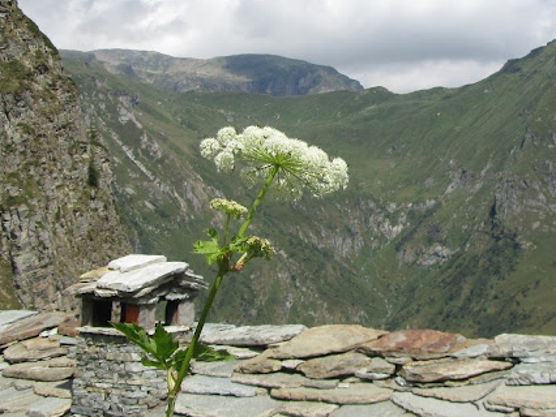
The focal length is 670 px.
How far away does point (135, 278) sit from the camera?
38.8 feet

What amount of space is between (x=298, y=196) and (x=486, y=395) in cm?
459

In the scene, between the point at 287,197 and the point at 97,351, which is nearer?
the point at 287,197

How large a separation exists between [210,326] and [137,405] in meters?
3.07

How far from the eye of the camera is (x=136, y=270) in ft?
40.5

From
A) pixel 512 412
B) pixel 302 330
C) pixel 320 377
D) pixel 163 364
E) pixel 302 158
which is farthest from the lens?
pixel 302 330

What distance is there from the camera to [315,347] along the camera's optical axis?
11.1 meters

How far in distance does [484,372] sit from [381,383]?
5.00 ft

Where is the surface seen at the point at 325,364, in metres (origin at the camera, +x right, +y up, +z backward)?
(0.75, -2.42, -10.55)

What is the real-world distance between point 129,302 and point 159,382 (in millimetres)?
1406

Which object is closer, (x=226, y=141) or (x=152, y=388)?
(x=226, y=141)

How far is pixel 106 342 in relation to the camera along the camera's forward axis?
37.5 feet

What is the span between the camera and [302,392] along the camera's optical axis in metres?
10.1

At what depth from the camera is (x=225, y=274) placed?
16.5ft

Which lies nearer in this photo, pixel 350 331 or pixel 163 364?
pixel 163 364

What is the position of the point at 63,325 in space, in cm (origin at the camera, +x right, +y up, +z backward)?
(-434, -236, -1405)

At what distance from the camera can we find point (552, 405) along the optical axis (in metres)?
8.35

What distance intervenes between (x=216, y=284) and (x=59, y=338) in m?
10.1

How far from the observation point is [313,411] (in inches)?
379

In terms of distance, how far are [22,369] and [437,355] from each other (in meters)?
7.82

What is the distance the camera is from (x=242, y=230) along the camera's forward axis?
501 cm

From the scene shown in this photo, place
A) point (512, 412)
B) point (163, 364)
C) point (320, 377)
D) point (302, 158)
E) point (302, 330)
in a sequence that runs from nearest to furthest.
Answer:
point (163, 364), point (302, 158), point (512, 412), point (320, 377), point (302, 330)

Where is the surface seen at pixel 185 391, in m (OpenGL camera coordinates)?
(-1.45, -2.91, -10.95)
